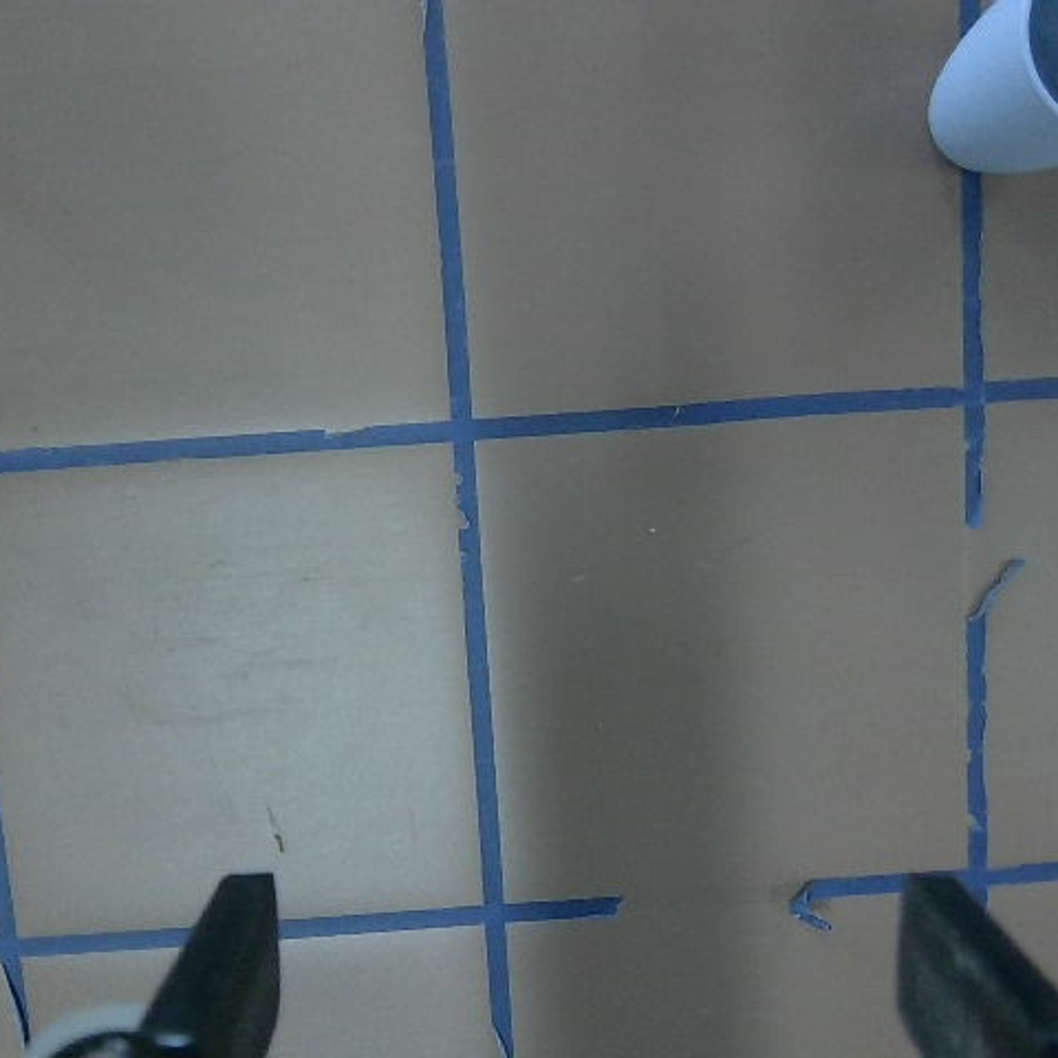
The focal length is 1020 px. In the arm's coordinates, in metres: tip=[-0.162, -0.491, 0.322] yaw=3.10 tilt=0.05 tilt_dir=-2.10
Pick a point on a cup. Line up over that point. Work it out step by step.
Cup: pixel (1028, 98)
Going straight down, the gripper lands at: (518, 604)
Gap right in the picture: about 0.185 m
Gap up in the picture: about 0.198 m
Picture right, in the arm's axes = (cos(yaw), sin(yaw)) = (cos(3.10), sin(3.10)) = (-0.999, 0.042)
Picture up, in the arm's axes = (-sin(yaw), cos(yaw)) = (-0.042, -0.999)
Move = gap right * picture right + gap up * picture up = 0.185 * (-0.999, 0.042) + 0.198 * (-0.042, -0.999) = (-0.193, -0.190) m
Goal = tip + move = (-0.162, -0.491) + (-0.193, -0.190) = (-0.355, -0.681) m
Distance to move = sqrt((-0.193)^2 + (-0.190)^2) = 0.271 m
Lined up before moving (within 0.02 m)? 0.271 >= 0.02, so no
